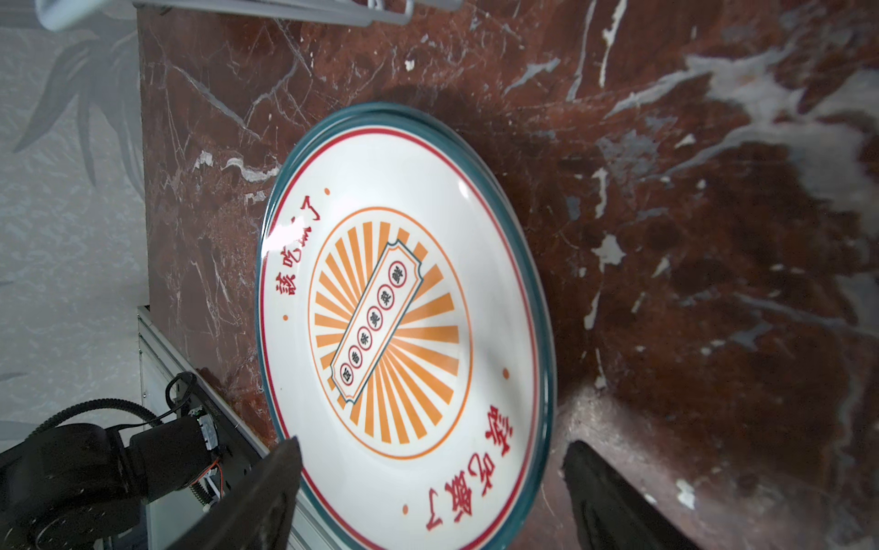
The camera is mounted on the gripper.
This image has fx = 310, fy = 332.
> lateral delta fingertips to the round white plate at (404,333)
Estimate: 0.4 inches to the left.
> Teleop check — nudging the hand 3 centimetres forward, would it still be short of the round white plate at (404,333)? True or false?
true
